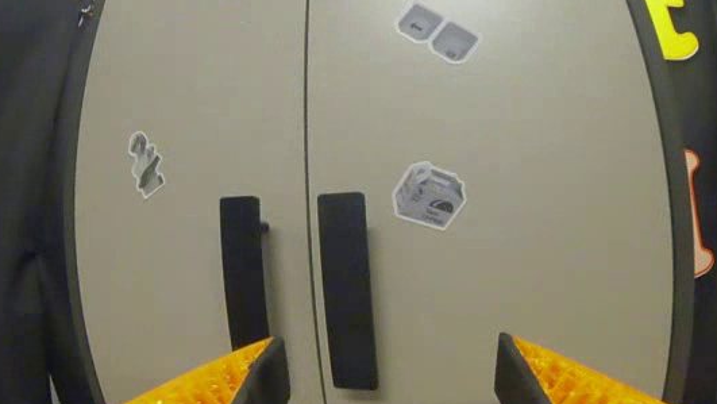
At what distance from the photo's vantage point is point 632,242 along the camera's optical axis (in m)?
0.24

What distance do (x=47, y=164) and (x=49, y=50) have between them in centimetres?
36.3

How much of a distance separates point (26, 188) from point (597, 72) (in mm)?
1276

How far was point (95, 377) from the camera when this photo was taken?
13.72 inches

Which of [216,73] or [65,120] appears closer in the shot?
[216,73]

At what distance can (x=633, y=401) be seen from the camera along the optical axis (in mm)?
88

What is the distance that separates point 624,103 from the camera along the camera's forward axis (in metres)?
0.24

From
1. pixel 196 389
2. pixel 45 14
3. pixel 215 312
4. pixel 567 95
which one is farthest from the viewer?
pixel 45 14

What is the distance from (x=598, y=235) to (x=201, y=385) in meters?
0.24

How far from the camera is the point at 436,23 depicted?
0.924 ft

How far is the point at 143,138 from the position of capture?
34.1cm

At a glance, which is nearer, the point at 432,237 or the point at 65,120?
the point at 432,237

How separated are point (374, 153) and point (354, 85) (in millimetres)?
58

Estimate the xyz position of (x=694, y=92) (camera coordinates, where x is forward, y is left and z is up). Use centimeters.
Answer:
(71.9, -73.5, 25.5)

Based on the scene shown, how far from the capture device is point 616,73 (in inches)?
9.59

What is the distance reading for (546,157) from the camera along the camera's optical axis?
256 millimetres

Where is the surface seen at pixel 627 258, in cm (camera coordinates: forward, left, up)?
(23.8, -16.9, -4.5)

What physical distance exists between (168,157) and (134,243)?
8.9cm

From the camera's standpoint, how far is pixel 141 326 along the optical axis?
1.099 ft

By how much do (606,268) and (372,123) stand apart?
190mm

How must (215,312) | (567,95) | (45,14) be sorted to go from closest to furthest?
(567,95) → (215,312) → (45,14)

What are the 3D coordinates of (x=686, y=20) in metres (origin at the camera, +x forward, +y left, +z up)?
(0.722, -0.766, 0.465)

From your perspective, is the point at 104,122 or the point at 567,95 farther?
the point at 104,122
